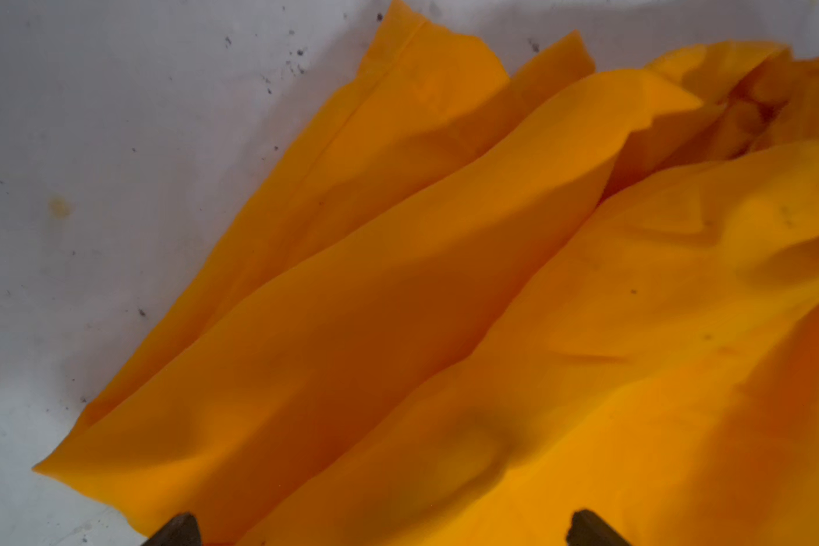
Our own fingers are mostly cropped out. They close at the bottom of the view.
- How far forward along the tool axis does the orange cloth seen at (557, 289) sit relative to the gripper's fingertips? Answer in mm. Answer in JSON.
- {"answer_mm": 22}
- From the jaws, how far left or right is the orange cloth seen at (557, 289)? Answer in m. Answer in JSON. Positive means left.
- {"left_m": -0.040}
